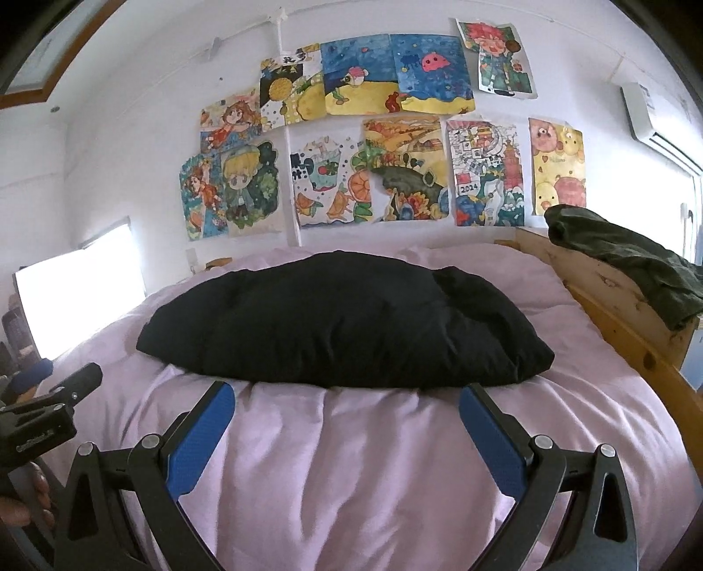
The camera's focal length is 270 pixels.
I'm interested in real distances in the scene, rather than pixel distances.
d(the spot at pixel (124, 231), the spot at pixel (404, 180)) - 1384mm
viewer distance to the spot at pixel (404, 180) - 807mm
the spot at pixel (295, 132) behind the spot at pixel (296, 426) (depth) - 560mm
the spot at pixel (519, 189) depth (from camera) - 740mm
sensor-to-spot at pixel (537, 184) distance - 714mm
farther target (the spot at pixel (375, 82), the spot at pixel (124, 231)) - the spot at pixel (124, 231)
